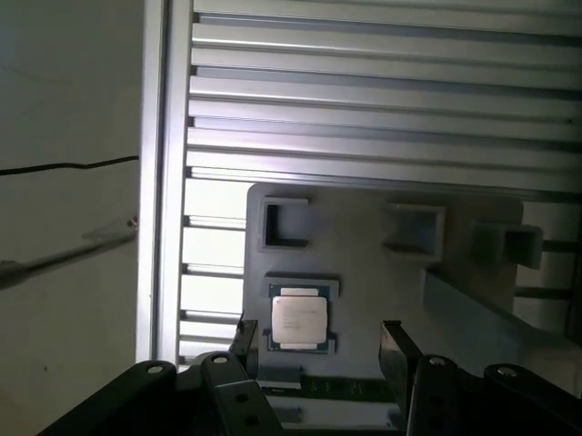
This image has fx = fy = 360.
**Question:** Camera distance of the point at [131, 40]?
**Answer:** around 42.6 inches

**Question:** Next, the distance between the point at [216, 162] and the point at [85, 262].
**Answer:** around 41.8 inches

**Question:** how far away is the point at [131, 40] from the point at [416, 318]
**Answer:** around 46.1 inches

